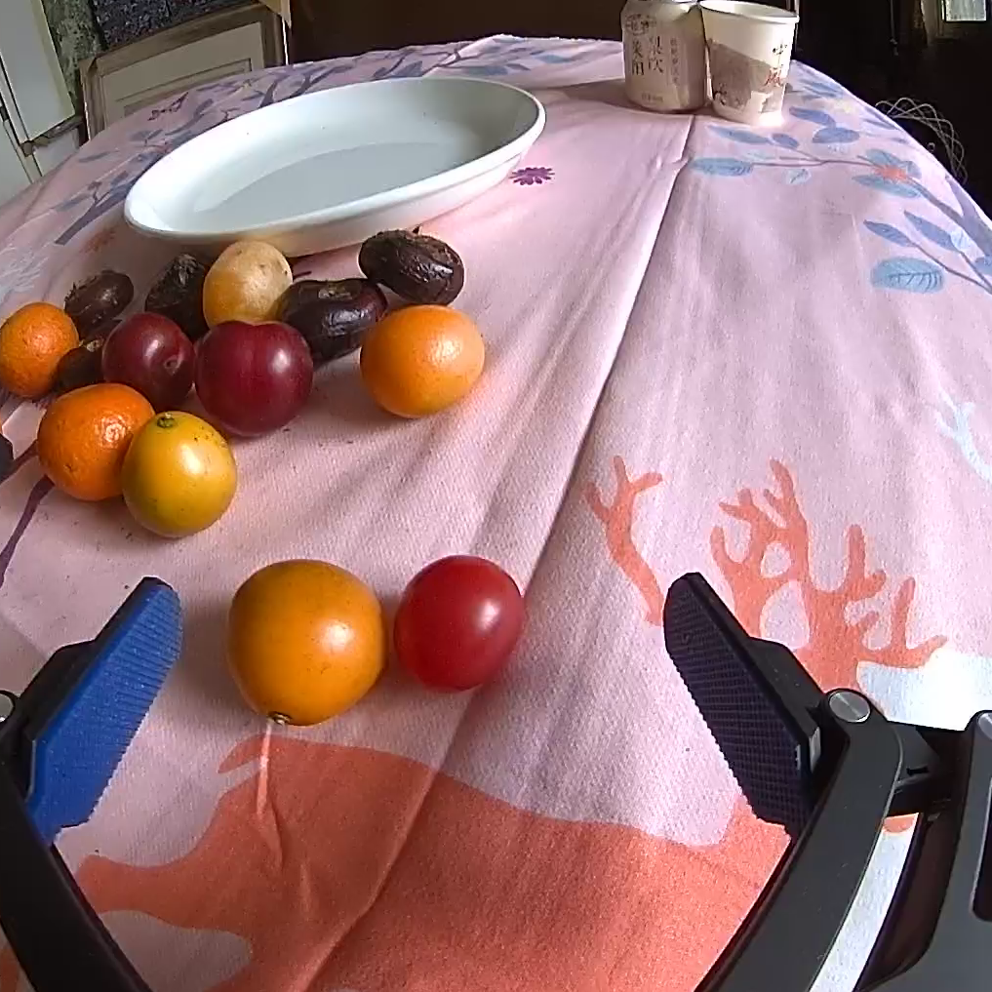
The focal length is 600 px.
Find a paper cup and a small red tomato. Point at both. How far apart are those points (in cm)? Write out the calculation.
Paper cup: at (750, 40), depth ≈ 29.7 cm
Small red tomato: at (462, 612), depth ≈ 12.1 cm
Difference across the image ≈ 35.2 cm
Depth difference = 29.7 − 12.1 = 17.6 cm
Distance = √(difference across the image² + depth difference²) = √(35.2² + 17.6²) = 39.4 cm
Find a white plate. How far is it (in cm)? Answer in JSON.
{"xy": [316, 172], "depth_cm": 36.9}
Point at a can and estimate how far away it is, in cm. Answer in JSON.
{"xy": [663, 26], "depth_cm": 33.4}
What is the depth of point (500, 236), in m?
0.276
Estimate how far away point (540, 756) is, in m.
0.113
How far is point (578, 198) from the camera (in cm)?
29.3
